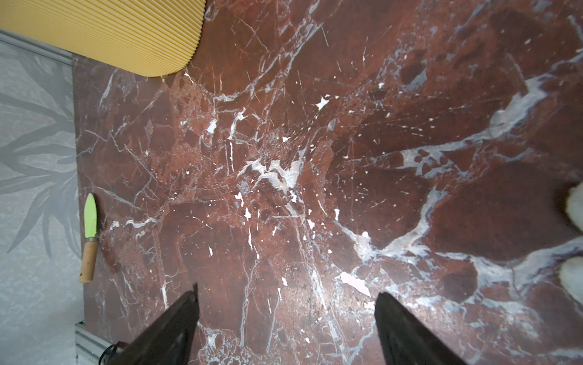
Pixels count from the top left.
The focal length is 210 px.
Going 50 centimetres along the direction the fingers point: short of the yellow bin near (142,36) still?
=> No
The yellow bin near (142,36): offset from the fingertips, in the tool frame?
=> Go 16.5 centimetres left, 12.5 centimetres up and 23.3 centimetres forward.
